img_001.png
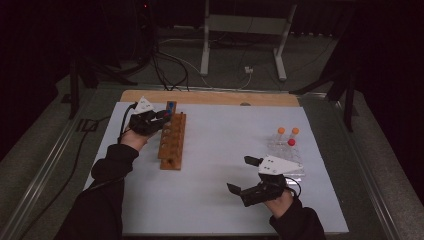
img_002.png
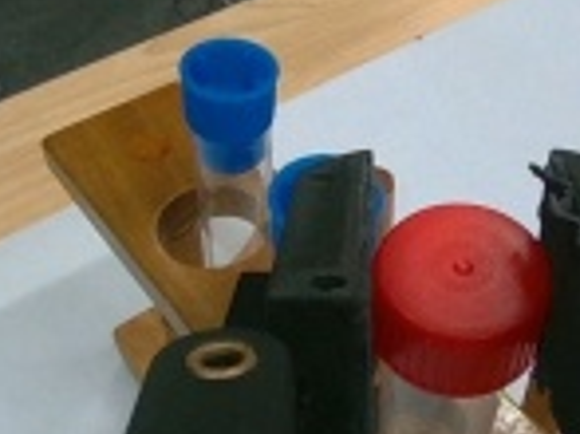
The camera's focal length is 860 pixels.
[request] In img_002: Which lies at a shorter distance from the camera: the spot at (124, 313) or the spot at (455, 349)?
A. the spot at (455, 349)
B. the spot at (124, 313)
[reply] A.
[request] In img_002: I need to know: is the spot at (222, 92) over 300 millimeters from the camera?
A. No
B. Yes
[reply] A.
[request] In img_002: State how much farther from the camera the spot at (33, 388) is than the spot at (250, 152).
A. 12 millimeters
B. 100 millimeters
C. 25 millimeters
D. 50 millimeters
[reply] B.
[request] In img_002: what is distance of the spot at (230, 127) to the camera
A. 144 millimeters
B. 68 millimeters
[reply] A.
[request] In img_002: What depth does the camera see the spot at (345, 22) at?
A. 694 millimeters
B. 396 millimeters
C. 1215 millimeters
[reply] B.
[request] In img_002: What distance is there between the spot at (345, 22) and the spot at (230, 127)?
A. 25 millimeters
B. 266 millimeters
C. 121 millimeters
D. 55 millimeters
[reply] B.
